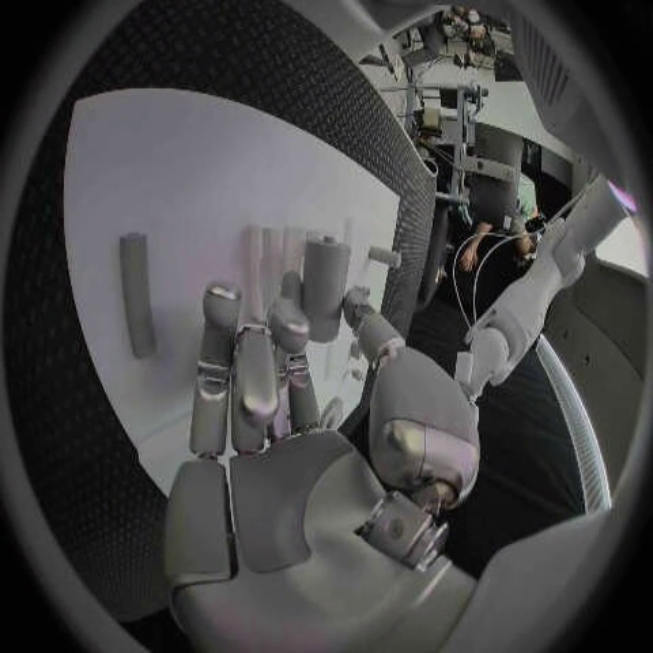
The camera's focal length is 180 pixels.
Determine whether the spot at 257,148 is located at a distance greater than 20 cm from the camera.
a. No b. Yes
a
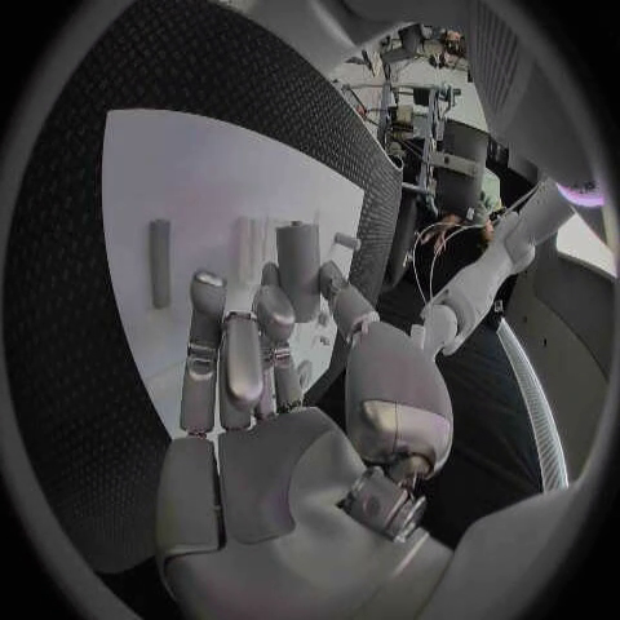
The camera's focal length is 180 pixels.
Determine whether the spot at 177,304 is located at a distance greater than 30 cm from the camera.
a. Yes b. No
b
